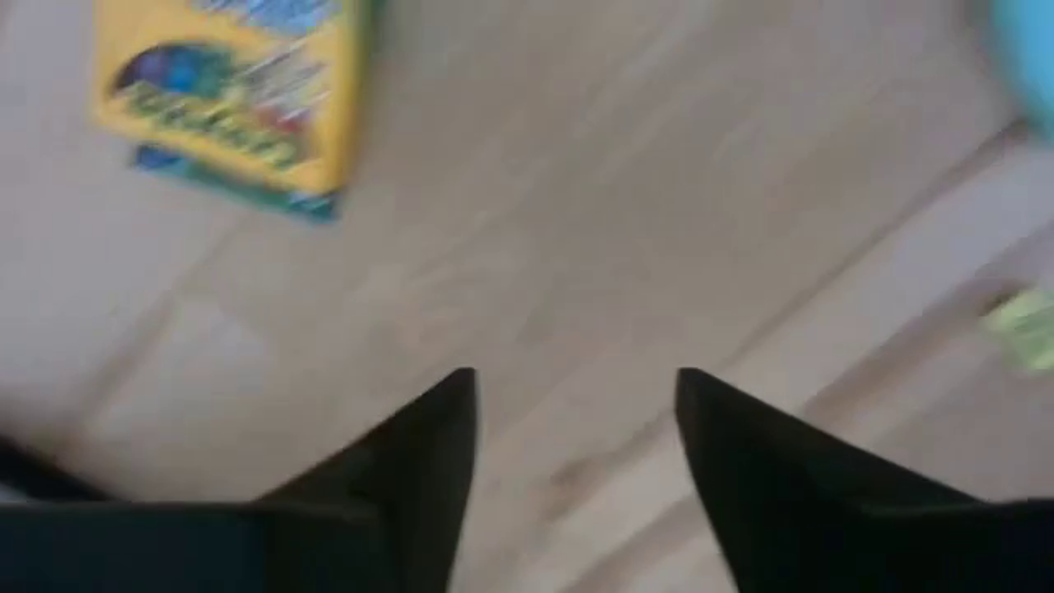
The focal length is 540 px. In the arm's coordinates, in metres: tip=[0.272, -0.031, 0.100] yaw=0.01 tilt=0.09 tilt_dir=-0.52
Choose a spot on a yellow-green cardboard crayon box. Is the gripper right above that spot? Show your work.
Yellow-green cardboard crayon box: at (228, 74)
Where the gripper would land: (537, 244)
Gap right in the image ≈ -0.094 m
Gap up in the image ≈ 0.063 m
Image right, in the arm's axes = (cos(yaw), sin(yaw)) = (cos(0.01), sin(0.01)) = (1.000, 0.010)
Image up, in the arm's axes = (-sin(yaw), cos(yaw)) = (-0.010, 1.000)
Move = gap right × image right + gap up × image up = -0.094 × (1.000, 0.010) + 0.063 × (-0.010, 1.000) = (-0.095, 0.062) m
New position = tip + move = (0.272, -0.031) + (-0.095, 0.062) = (0.177, 0.031) m
Length of the move = √((-0.095)² + 0.062²) = 0.113 m
Lined up (within 0.02 m)? 0.113 ≥ 0.02, so no
